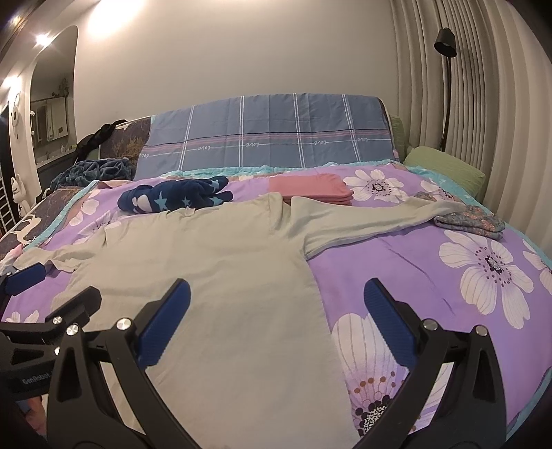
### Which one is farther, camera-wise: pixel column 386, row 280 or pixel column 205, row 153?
Pixel column 205, row 153

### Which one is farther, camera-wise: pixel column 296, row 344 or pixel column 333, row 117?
Pixel column 333, row 117

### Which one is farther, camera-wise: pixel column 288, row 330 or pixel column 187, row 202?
Pixel column 187, row 202

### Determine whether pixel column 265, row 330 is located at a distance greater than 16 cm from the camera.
Yes

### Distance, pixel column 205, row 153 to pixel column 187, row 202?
58.9 cm

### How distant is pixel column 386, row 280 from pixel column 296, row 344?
14.7 cm

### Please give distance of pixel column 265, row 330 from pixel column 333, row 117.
117.8 cm

